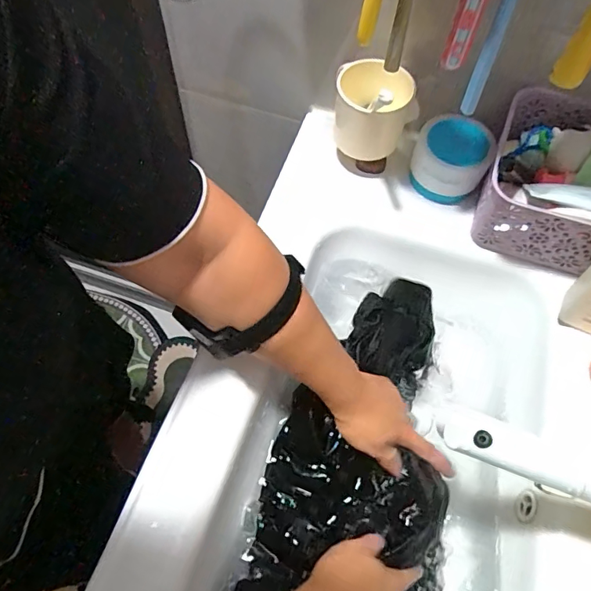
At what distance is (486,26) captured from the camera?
1.151 feet

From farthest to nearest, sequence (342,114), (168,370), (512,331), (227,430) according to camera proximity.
(168,370) > (512,331) > (342,114) > (227,430)

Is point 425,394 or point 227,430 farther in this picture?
point 425,394

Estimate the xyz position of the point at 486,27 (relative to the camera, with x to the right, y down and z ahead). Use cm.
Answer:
(14.6, -20.5, 35.2)

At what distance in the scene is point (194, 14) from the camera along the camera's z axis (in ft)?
1.919

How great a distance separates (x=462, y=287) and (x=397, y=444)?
0.738 feet

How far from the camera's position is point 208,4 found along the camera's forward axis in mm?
563

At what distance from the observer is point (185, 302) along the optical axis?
1.131 feet

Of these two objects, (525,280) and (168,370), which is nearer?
(525,280)

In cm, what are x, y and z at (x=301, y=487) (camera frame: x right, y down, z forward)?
(0.6, 20.3, 48.5)

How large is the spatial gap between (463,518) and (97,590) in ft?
1.193

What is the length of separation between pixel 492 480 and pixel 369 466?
15.3cm

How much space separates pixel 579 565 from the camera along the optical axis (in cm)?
39.8

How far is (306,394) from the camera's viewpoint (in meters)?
0.501

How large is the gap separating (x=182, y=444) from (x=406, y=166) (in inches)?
16.59

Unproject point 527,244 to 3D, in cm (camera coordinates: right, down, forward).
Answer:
(25.9, -5.7, 51.3)

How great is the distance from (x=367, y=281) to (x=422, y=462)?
232 mm

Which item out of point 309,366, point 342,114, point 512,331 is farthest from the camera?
point 512,331

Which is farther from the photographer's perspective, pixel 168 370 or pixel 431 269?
pixel 168 370

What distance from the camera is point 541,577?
40.6 cm

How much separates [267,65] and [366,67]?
147 mm

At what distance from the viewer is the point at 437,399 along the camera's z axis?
1.778ft

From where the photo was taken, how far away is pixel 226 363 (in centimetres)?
45.3
